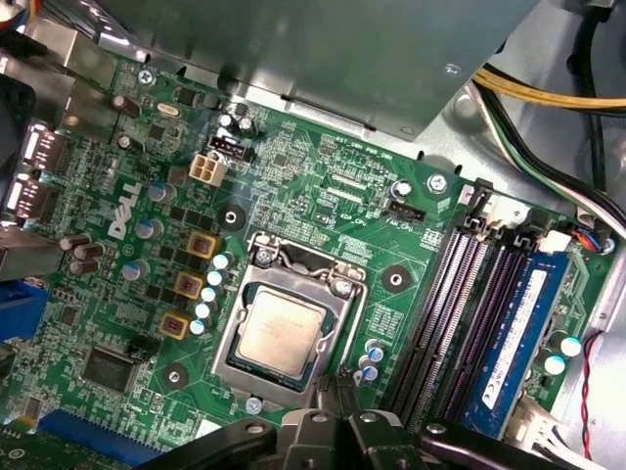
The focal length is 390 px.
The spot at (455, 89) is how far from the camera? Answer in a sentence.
Looking through the camera, the spot at (455, 89) is about 10.6 centimetres away.
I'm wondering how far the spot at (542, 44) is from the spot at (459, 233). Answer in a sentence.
In the real scene, the spot at (459, 233) and the spot at (542, 44) are separated by 9.4 centimetres, point to point.
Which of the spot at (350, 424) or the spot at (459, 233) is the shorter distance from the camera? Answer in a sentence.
Checking the spot at (350, 424) against the spot at (459, 233), the one with less depth is the spot at (350, 424).
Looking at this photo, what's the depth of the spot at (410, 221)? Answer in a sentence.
The distance from the camera to the spot at (410, 221) is 15.8 centimetres.
